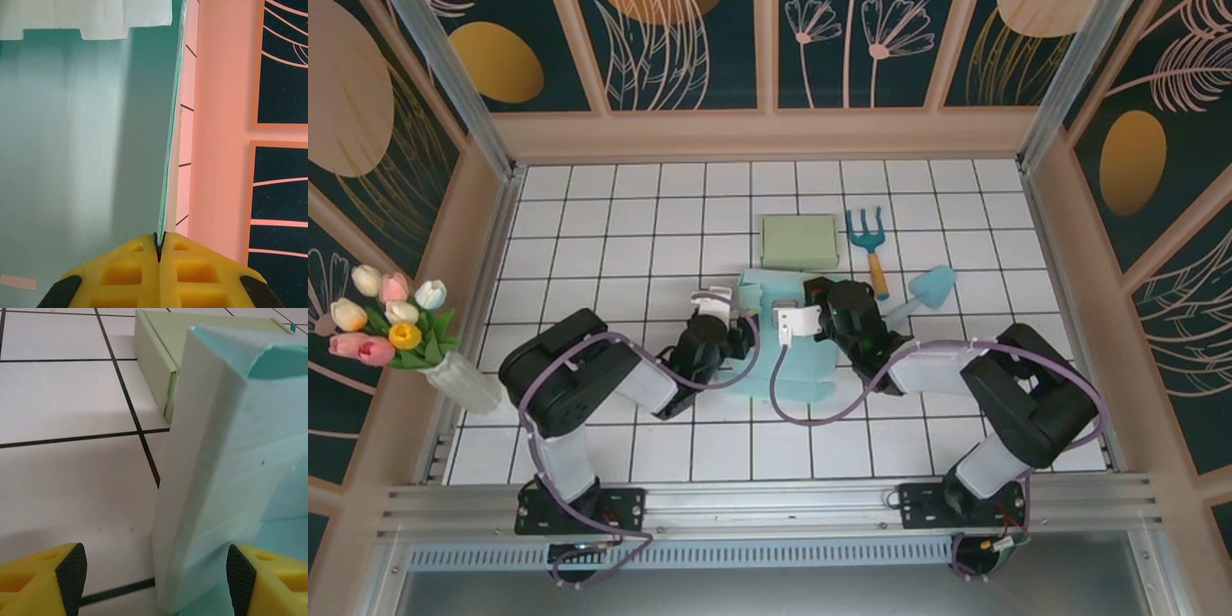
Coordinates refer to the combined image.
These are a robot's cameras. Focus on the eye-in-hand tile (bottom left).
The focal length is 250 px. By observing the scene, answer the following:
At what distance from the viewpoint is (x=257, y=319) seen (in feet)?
0.851

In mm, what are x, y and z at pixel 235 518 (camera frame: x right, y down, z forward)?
(28, 19, 87)

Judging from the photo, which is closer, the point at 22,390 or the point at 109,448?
the point at 109,448

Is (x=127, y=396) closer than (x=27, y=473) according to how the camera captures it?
No

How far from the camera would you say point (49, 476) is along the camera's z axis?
14.9 centimetres

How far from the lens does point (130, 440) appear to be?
17.8 centimetres

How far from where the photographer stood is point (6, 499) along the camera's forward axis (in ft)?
0.447

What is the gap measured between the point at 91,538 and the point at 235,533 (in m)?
0.073

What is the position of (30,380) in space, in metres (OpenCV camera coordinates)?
(-0.099, -0.065, 0.203)

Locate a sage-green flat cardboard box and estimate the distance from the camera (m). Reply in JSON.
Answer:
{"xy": [160, 346], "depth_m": 0.191}

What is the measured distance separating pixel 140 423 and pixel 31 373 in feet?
0.342

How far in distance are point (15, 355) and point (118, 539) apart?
0.192m

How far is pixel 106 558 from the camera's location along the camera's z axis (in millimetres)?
125

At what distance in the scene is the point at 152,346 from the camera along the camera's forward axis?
0.198 metres

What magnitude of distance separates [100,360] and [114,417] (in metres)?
0.080

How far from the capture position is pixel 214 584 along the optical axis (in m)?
0.118

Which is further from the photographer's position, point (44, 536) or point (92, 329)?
point (92, 329)

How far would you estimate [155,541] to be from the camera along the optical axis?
0.120m
